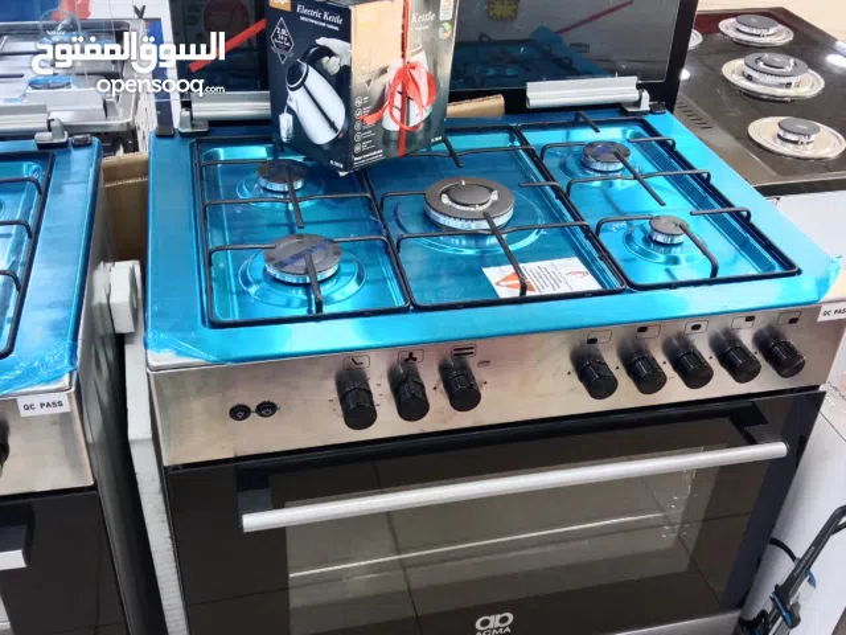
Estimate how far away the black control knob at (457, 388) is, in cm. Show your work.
Edges: (449, 358), (470, 410)
True size ≈ 6.6 cm
Size in pixels = sqrt((470 - 449)^2 + (410 - 358)^2) = 56 px
Focal length ≈ 880 px
Depth = focal length * true size / size in pixels = 880 * 6.6 / 56 = 103.7 cm
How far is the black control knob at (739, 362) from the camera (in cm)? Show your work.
Edges: (725, 346), (754, 379)
True size ≈ 5.5 cm
Size in pixels = sqrt((754 - 725)^2 + (379 - 346)^2) = 44 px
Depth = focal length * true size / size in pixels = 880 * 5.5 / 44 = 110.0 cm
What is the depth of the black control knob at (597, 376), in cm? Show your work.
Edges: (584, 358), (609, 397)
True size ≈ 5.6 cm
Size in pixels = sqrt((609 - 584)^2 + (397 - 358)^2) = 46 px
Depth = focal length * true size / size in pixels = 880 * 5.6 / 46 = 107.1 cm
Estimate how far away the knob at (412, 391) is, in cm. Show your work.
Edges: (401, 363), (416, 421)
True size ≈ 6.9 cm
Size in pixels = sqrt((416 - 401)^2 + (421 - 363)^2) = 60 px
Depth = focal length * true size / size in pixels = 880 * 6.9 / 60 = 101.2 cm
